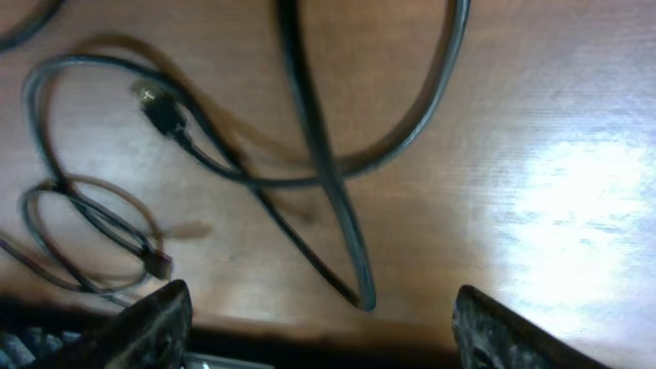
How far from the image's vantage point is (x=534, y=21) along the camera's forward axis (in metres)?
0.123

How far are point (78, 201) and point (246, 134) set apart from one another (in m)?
0.145

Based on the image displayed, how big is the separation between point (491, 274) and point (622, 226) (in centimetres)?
6.4

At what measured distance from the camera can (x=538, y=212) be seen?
0.162 metres

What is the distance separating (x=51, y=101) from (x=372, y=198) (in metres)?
0.194

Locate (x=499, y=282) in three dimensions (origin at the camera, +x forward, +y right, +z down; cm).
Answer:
(18.9, 9.9, 5.7)

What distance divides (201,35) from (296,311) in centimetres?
18.8

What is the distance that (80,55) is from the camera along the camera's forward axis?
0.564 feet

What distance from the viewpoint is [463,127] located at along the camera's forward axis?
149 mm

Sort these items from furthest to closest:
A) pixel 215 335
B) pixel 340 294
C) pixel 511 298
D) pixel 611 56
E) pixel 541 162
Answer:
pixel 215 335 > pixel 340 294 > pixel 511 298 > pixel 541 162 > pixel 611 56

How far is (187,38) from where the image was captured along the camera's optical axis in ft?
0.511

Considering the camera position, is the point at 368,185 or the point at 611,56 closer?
the point at 611,56

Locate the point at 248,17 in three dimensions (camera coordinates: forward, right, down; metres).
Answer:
(0.145, -0.034, -0.072)

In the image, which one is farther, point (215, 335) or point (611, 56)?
point (215, 335)

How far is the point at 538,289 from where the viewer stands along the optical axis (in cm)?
18.5

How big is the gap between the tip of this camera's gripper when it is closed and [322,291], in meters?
0.136

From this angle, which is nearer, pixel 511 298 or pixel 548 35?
pixel 548 35

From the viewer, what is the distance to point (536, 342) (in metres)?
0.062

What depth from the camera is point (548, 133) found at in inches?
5.59

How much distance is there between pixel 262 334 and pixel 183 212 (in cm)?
12.2

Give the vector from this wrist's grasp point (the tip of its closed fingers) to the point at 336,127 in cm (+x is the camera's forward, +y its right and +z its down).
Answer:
(6.7, 0.6, -6.2)

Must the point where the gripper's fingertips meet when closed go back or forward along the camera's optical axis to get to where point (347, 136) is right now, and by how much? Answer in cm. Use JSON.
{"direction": "forward", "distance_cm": 6.9}

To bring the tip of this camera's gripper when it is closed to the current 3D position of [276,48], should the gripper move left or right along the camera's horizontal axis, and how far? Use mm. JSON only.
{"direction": "left", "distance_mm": 22}

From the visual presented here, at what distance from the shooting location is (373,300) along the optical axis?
21.9 centimetres

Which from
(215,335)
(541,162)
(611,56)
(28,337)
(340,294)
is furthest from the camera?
(28,337)

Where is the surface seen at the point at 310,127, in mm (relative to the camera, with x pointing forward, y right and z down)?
(165, -8, -27)

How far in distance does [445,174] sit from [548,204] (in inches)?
2.00
